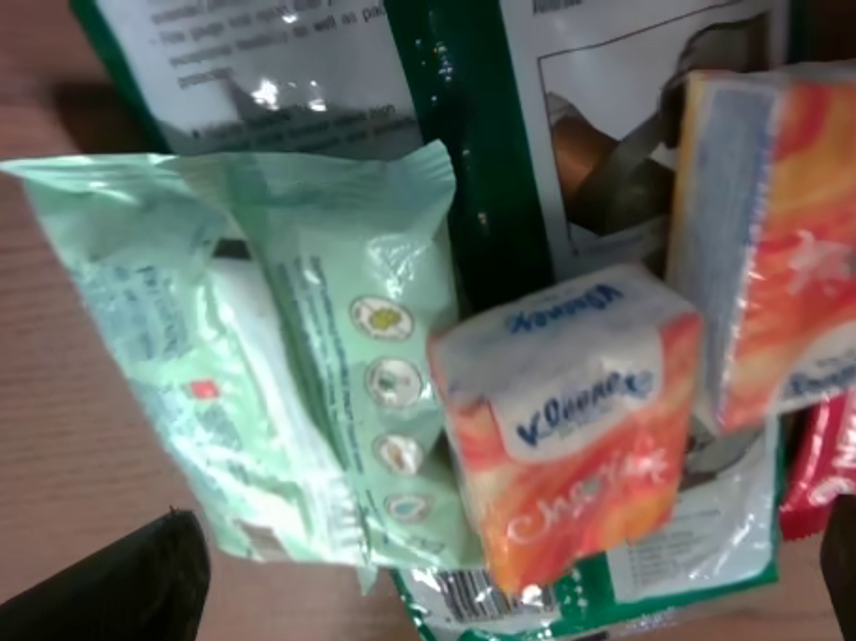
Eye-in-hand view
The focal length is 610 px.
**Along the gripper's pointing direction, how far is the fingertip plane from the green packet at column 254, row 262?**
3.5cm in the pointing direction.

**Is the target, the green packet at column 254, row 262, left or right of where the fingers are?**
Looks like left.

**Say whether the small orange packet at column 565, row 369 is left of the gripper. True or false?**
False.

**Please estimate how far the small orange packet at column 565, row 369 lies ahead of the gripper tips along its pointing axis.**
I'd say 2.8cm.

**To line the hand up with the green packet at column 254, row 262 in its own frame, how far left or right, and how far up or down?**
Shift 4.5cm left and 3.7cm up.

